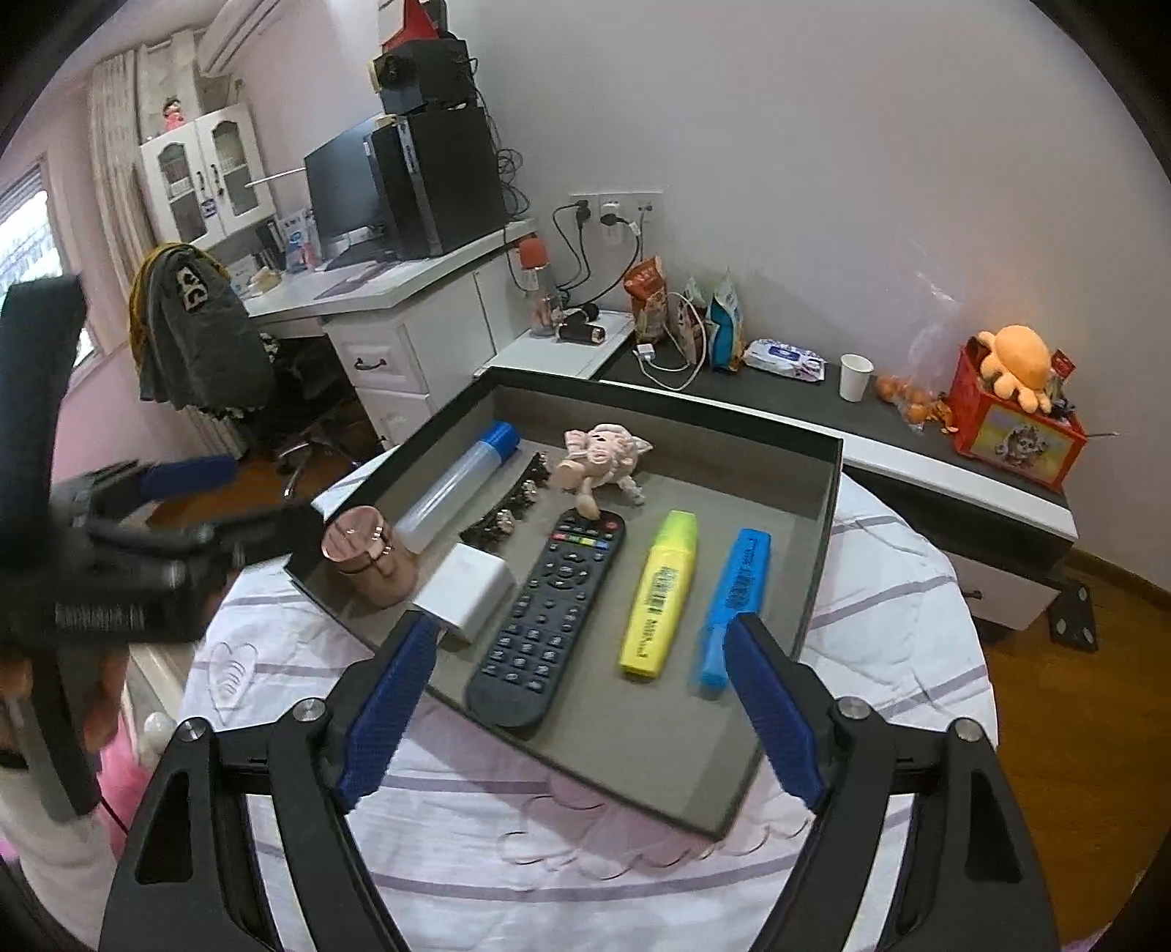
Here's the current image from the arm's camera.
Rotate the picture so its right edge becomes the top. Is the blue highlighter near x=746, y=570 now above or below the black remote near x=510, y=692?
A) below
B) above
B
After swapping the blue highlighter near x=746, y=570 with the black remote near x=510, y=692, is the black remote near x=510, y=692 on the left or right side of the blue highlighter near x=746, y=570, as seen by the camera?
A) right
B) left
A
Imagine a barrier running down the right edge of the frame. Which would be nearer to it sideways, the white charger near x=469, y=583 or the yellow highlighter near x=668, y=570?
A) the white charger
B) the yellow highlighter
B
